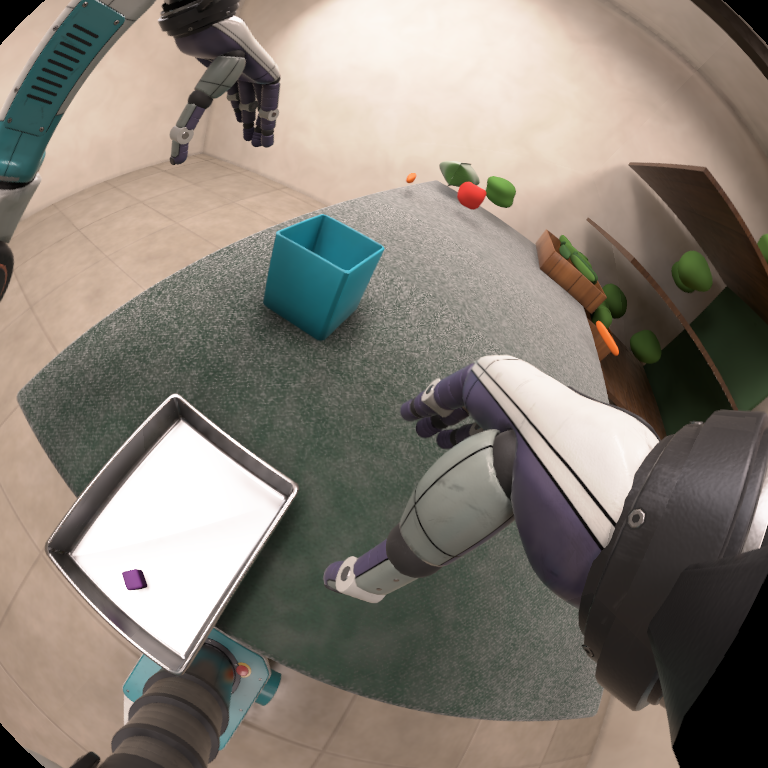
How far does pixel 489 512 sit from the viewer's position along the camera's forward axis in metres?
0.07

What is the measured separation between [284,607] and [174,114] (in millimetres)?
4035

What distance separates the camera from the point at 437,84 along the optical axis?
1.54 metres

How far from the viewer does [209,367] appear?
14.85 inches

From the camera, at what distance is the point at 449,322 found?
2.193 ft

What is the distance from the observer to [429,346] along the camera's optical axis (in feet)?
1.93

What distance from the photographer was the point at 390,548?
9.4cm

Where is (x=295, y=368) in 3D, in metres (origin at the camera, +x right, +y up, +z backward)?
(-0.128, 0.023, -0.436)

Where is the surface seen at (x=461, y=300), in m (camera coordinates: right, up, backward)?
(0.199, 0.214, -0.756)

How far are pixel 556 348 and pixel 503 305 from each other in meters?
0.22

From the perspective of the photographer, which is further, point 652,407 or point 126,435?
point 652,407

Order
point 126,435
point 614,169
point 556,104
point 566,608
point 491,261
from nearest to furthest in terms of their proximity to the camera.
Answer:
point 126,435 → point 566,608 → point 491,261 → point 556,104 → point 614,169

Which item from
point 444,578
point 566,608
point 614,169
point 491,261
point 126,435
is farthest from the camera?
point 614,169

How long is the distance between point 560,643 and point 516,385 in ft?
1.75

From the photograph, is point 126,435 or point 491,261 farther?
point 491,261

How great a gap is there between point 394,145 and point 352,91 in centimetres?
66.4

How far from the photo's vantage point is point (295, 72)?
67.66 inches

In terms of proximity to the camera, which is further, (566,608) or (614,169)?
(614,169)

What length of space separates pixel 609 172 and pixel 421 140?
149.2 centimetres

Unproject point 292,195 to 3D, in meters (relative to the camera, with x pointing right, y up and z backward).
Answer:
(-0.881, 1.815, -2.503)

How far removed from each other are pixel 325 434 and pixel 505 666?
0.42m

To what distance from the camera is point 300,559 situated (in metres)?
0.29

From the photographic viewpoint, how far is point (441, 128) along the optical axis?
1.79 meters
